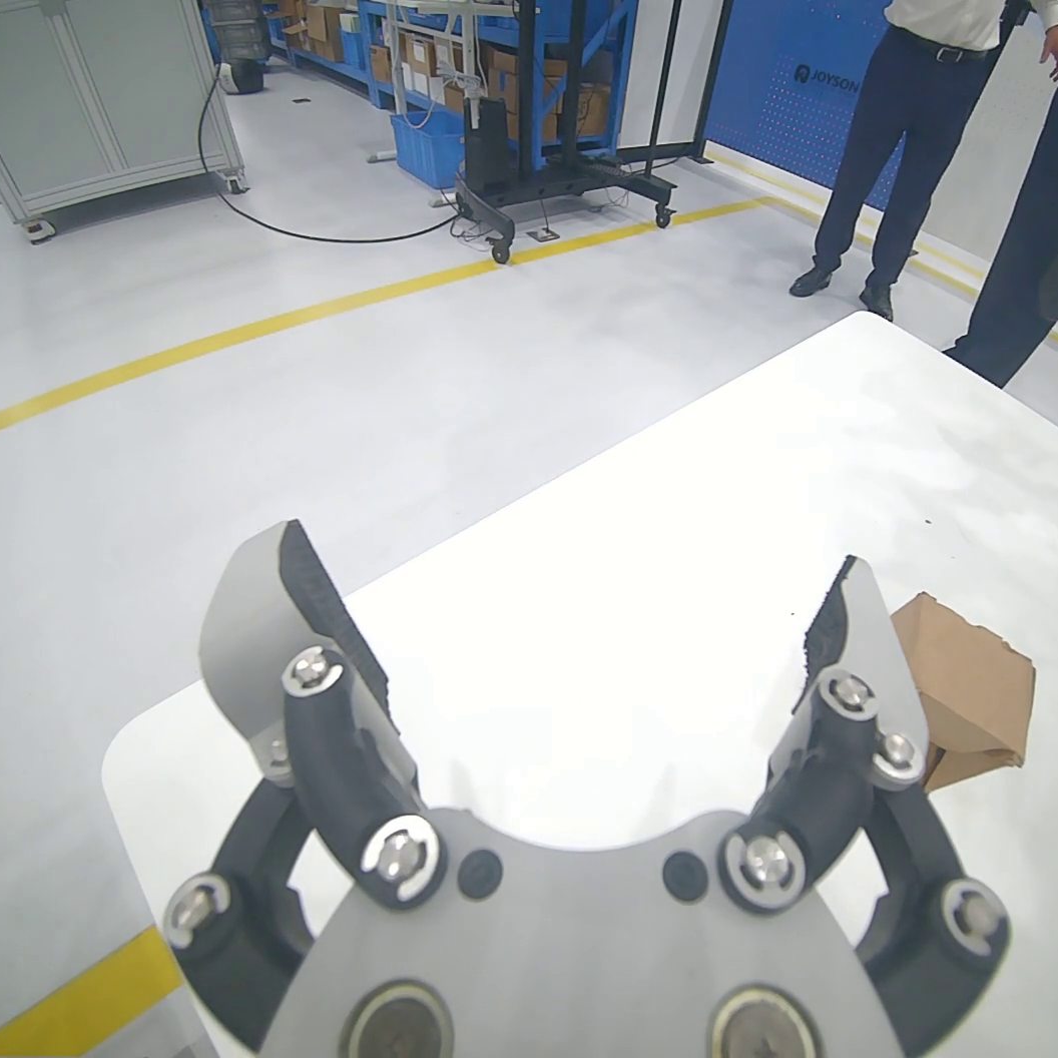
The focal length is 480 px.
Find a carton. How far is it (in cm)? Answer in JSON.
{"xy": [967, 689], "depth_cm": 26.7}
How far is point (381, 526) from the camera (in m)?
1.104
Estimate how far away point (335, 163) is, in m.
2.505
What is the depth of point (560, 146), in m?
2.311
